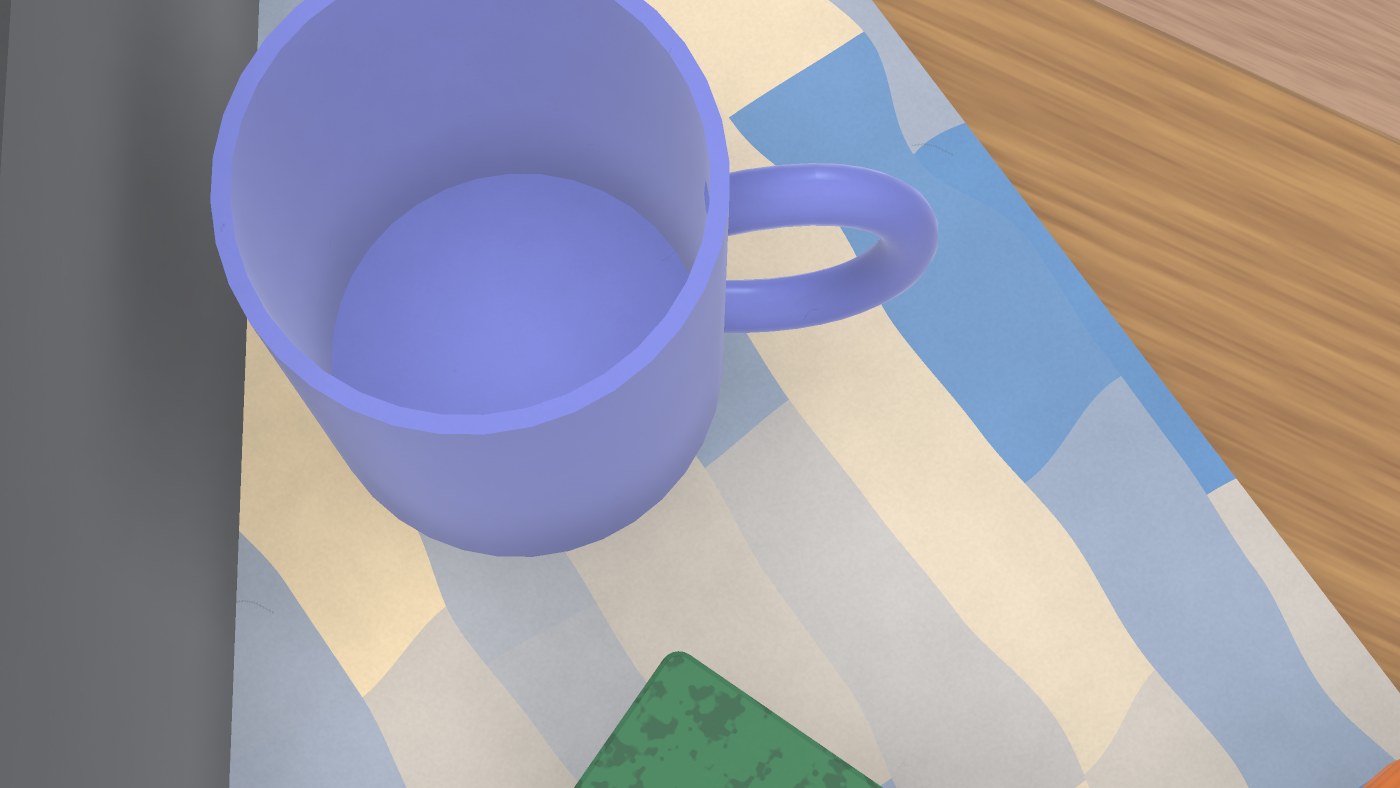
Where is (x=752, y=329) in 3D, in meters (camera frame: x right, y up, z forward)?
(0.010, 0.012, 0.455)

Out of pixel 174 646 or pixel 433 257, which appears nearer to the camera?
pixel 174 646

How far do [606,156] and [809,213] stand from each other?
81mm

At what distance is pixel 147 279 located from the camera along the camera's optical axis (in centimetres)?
39.6

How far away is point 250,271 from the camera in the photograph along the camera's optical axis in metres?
0.379

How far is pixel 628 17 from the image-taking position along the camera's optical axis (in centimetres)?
38.3

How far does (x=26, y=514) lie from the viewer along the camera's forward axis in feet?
1.061

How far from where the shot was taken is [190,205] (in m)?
0.430

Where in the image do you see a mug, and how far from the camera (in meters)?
(516,253), 0.482 meters

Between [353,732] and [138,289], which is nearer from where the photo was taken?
[138,289]

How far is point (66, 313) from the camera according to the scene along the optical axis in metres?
0.344

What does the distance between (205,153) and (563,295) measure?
77mm

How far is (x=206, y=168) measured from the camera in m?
0.444

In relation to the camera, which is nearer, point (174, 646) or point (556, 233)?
point (174, 646)

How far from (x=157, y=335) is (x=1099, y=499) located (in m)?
0.184

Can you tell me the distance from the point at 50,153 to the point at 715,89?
185mm

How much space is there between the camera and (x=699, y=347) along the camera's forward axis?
0.399 metres

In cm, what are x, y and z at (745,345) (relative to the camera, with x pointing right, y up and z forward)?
(0.9, 1.0, 48.2)
